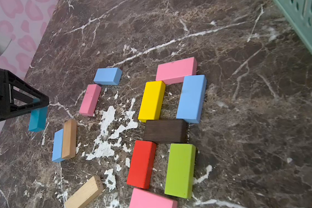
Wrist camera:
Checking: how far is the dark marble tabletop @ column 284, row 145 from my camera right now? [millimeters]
192 millimeters
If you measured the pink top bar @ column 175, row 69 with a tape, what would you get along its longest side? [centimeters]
6.4 centimeters
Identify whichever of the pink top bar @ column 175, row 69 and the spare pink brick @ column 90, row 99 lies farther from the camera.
The spare pink brick
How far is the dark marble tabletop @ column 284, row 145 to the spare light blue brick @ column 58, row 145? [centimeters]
37.4 centimeters
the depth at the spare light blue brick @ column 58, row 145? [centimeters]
38.1 centimeters
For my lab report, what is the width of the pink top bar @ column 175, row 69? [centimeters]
3.3 centimeters
